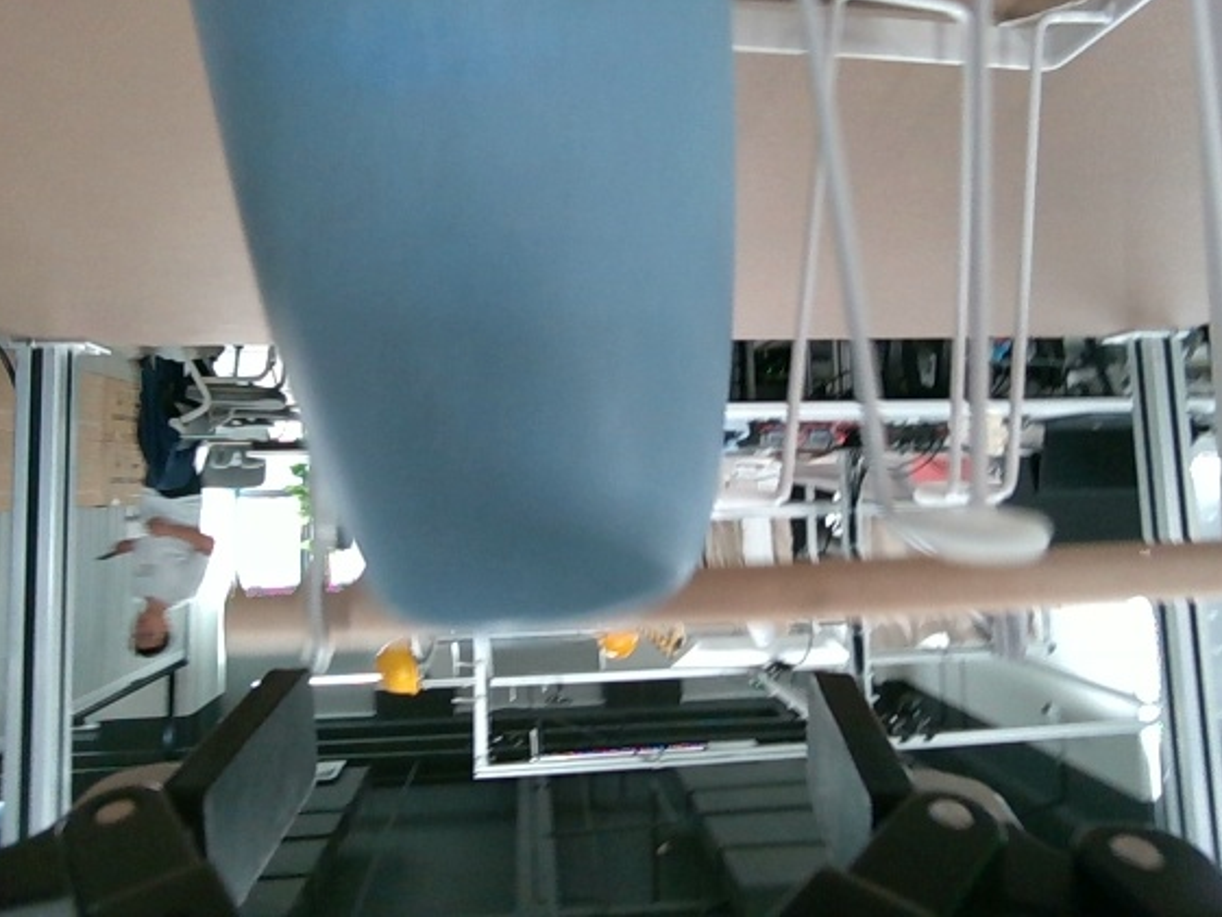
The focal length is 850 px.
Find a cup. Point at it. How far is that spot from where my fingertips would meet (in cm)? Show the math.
Where the fingertips would meet: pixel (561, 722), depth ≈ 16.4 cm
Cup: pixel (480, 242), depth ≈ 11.5 cm
Forward = object depth − fingertip depth = 11.5 − 16.4 = -4.9 cm
Right of the fingertips ≈ -0.8 cm
Down from the fingertips ≈ -8.4 cm
Distance = √(forward² + right² + down²) = √((-4.9)² + (-0.8)² + (-8.4)²) = 9.8 cm
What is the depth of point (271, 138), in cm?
11.6
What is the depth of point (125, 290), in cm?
60.4
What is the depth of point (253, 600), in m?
0.16
